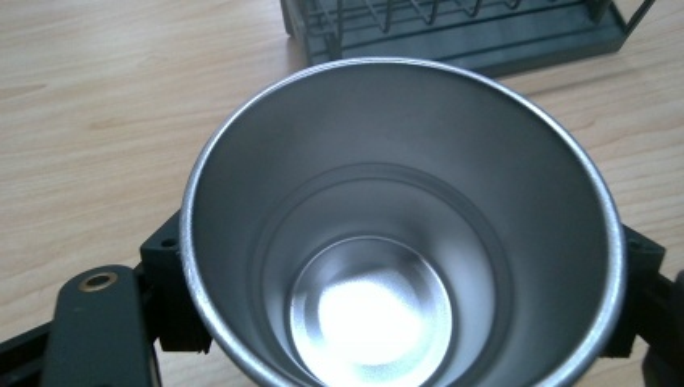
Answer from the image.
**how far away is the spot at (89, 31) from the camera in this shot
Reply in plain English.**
The spot at (89, 31) appears at a camera distance of 28.8 centimeters.

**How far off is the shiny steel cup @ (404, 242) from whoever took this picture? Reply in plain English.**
Relative to the camera, the shiny steel cup @ (404, 242) sits at a depth of 12.3 centimeters.

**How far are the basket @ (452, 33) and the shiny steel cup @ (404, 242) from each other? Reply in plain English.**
As the crow flies, the basket @ (452, 33) to the shiny steel cup @ (404, 242) is 17.6 centimeters.

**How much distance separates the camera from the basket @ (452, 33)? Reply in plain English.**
The distance from the camera to the basket @ (452, 33) is 23.5 centimeters.

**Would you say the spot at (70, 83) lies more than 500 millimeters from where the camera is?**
no

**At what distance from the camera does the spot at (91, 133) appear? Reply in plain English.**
The distance between the lens and the spot at (91, 133) is 22.6 centimeters.

